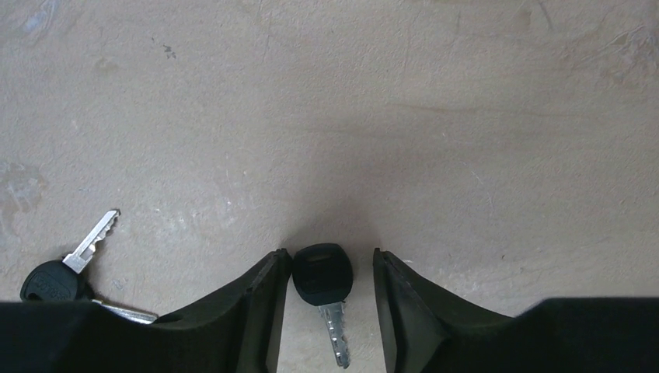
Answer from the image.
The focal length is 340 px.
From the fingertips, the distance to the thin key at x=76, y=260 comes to 11.1cm.
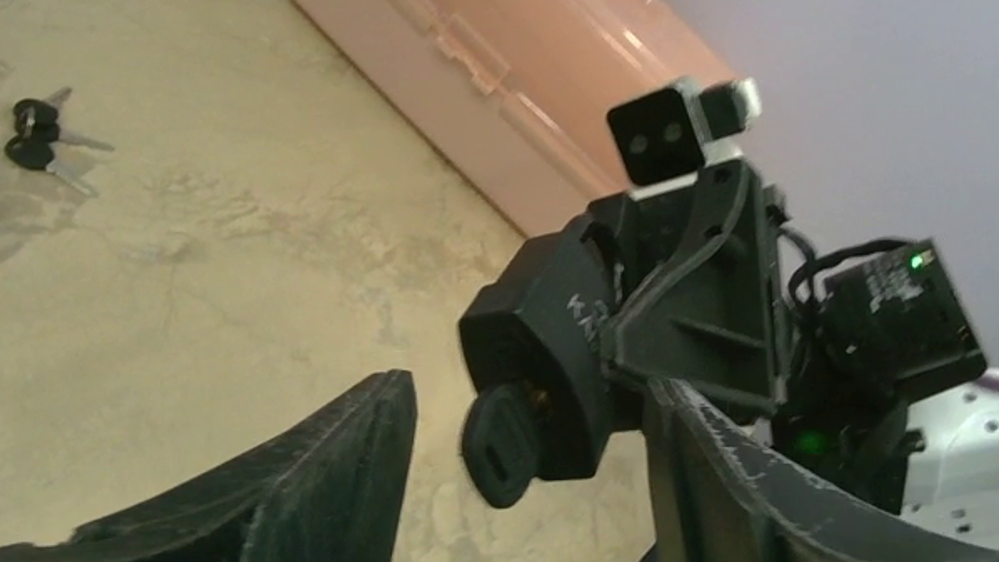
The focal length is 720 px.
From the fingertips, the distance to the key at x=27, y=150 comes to 44.4cm.
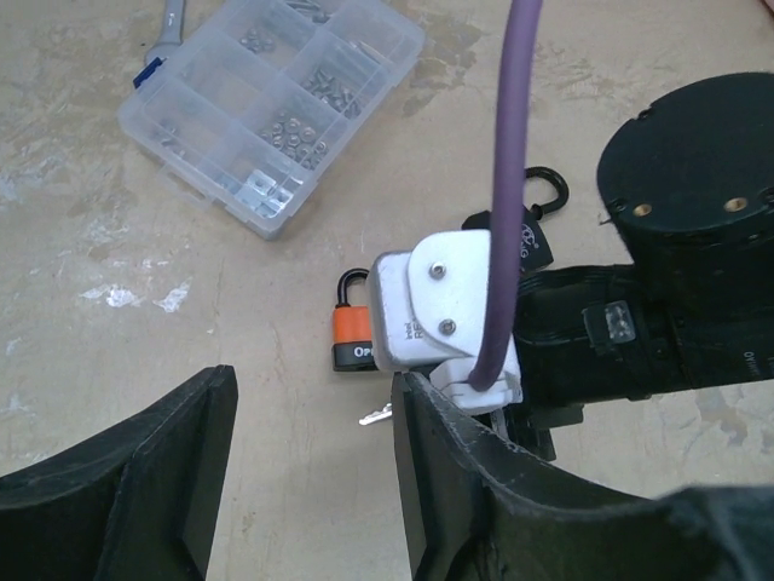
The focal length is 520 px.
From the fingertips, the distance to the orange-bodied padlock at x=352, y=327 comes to 20.2cm.
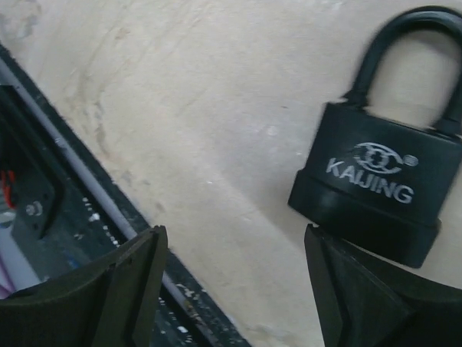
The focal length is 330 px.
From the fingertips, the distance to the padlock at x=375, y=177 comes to 6.2cm.
